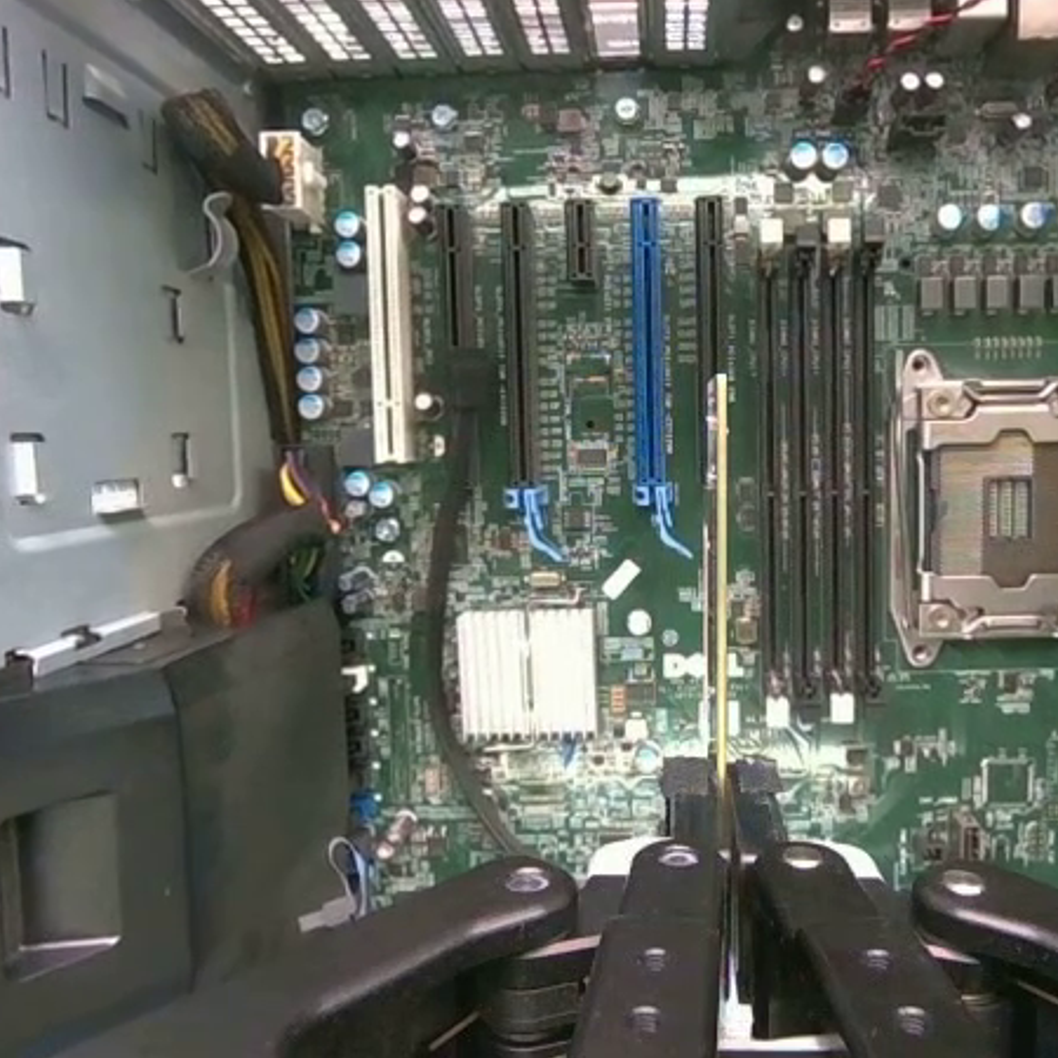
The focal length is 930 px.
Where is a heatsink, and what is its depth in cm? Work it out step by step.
Location: (527, 668)
Opposite edges: (461, 674), (595, 668)
Size in the image = sqrt((595 - 461)^2 + (674 - 668)^2) = 134 px
Physical size: about 4.4 cm
Depth = focal length * physical size / size in the image = 930 * 4.4 / 134 = 30.5 cm
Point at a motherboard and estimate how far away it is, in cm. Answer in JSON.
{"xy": [588, 285], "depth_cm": 29.9}
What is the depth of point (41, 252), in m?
0.191
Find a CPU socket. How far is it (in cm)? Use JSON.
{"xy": [1012, 499], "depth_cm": 30.0}
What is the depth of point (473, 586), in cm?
30.7
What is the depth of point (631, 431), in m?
0.303
